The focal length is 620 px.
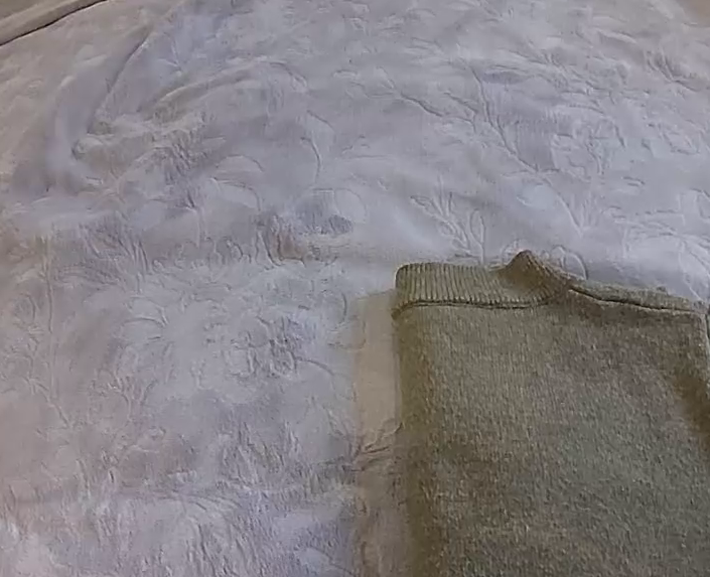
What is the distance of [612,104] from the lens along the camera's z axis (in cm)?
41.4

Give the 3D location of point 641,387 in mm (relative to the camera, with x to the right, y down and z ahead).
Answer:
(143, 46, 284)

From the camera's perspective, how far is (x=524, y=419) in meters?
0.283

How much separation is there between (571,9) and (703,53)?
0.119 meters

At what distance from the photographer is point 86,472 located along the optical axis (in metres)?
0.319

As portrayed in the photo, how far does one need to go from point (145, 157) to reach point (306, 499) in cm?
28.2

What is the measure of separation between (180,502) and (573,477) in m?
0.200

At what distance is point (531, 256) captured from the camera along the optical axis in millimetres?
342

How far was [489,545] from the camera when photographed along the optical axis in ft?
0.819

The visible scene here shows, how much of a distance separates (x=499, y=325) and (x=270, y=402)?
129 millimetres

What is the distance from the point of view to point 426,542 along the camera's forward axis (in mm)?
264

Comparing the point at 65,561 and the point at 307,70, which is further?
the point at 307,70

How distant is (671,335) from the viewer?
295 millimetres

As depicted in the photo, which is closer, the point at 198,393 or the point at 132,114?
the point at 198,393

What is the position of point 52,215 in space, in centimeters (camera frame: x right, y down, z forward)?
(-22.1, -6.2, 41.8)

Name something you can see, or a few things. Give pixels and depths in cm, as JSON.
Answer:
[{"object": "lilac bedspread", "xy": [113, 297], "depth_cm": 37.5}, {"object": "olive-grey knitted garment", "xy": [598, 551], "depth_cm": 23.8}]

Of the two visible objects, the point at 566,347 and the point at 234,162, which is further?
the point at 234,162

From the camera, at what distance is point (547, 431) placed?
0.277 meters
